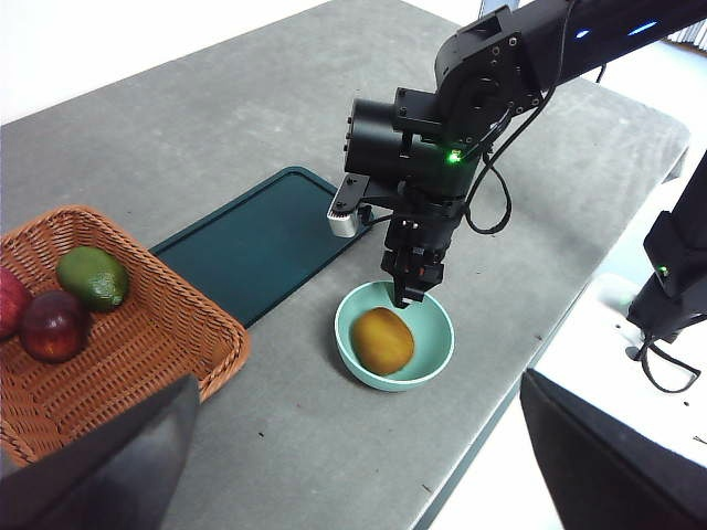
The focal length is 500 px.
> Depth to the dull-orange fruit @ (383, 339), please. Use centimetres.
50.2 cm.
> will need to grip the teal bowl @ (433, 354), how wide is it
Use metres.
0.122 m.
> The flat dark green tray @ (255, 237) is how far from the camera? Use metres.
0.631 m.
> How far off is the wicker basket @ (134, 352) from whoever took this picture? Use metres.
0.505 m.
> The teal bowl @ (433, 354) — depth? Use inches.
20.1 in.
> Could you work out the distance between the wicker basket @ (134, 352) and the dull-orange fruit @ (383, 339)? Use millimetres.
251 mm.
